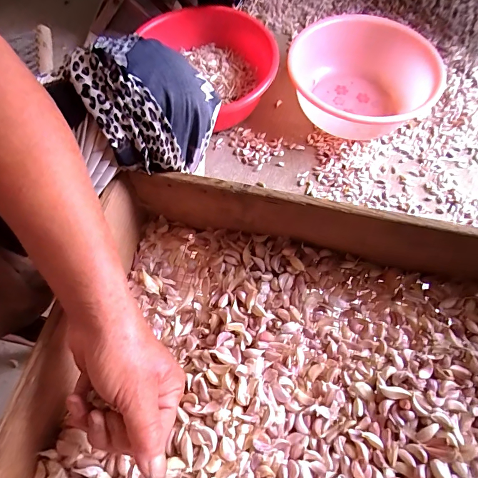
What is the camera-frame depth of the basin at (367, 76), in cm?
89.6
